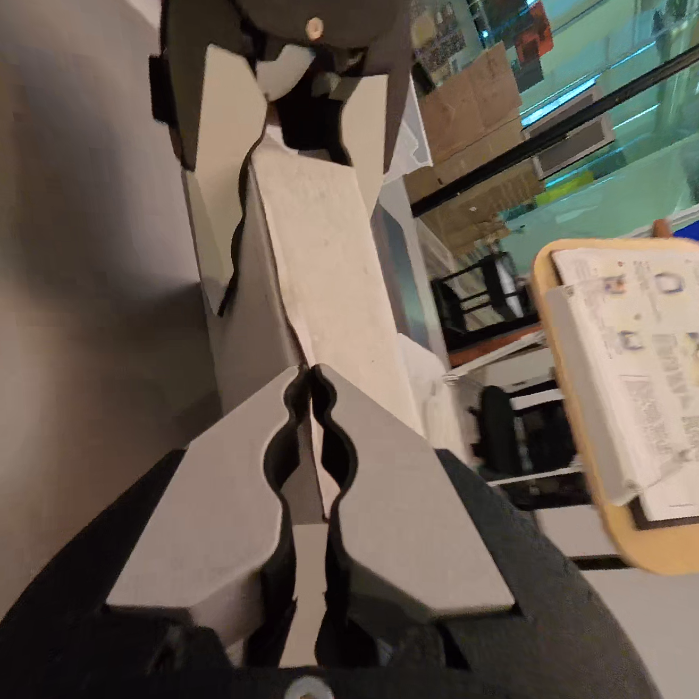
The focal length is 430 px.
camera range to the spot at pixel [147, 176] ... 0.262m
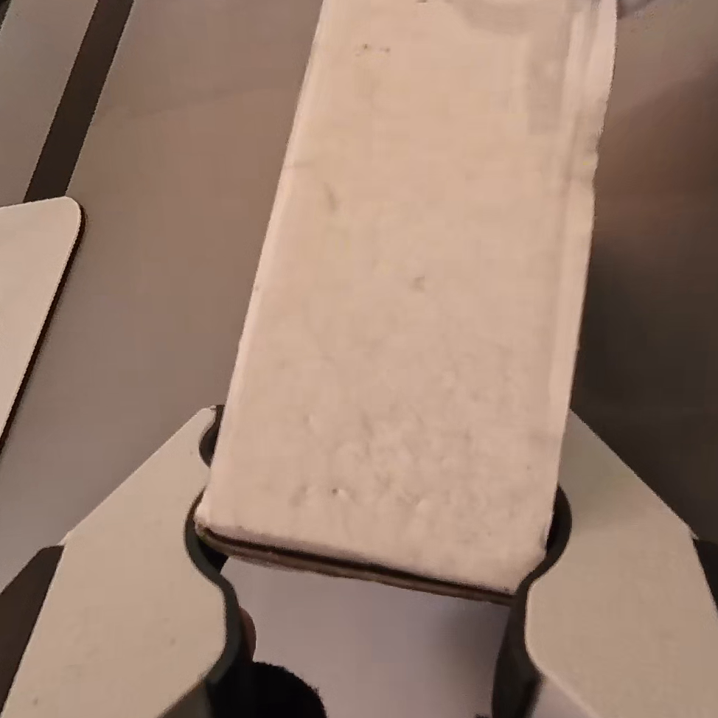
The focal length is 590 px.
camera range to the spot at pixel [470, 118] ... 0.105m
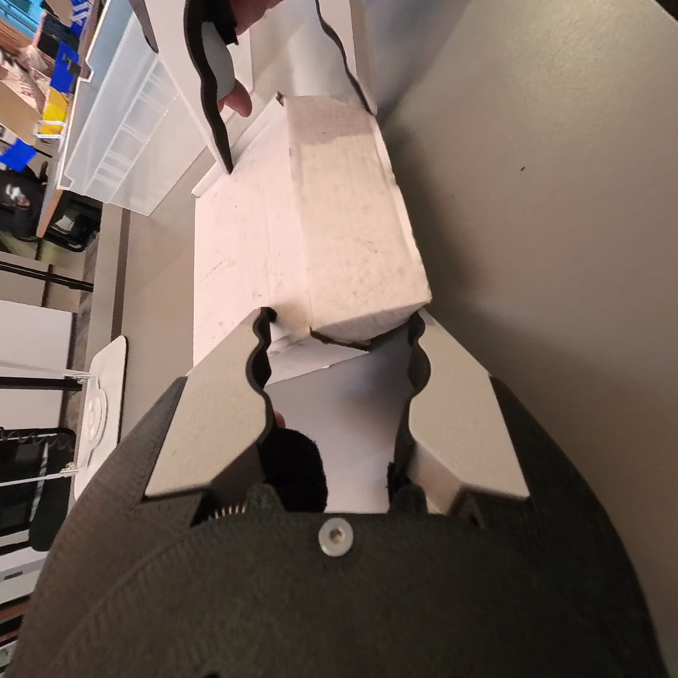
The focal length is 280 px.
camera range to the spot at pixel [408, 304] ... 0.110m
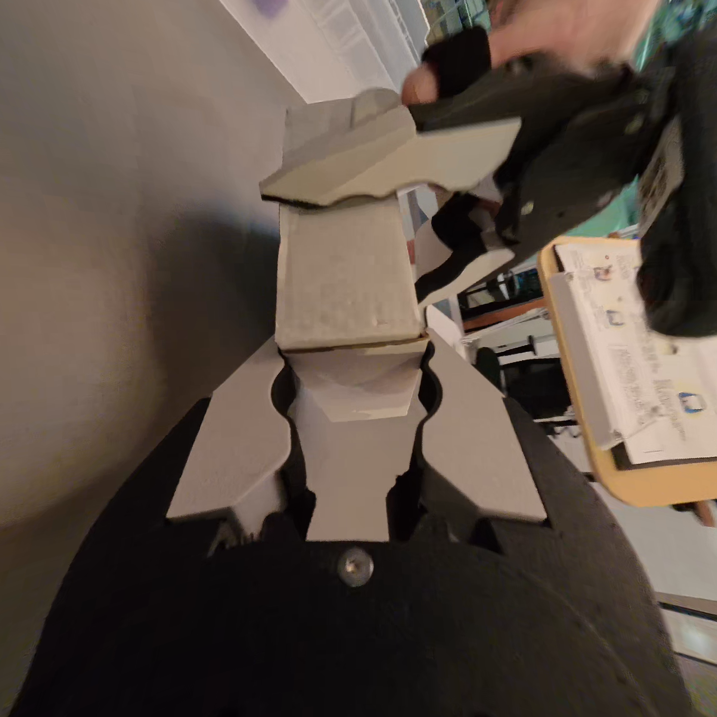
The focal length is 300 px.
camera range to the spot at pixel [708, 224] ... 0.098m
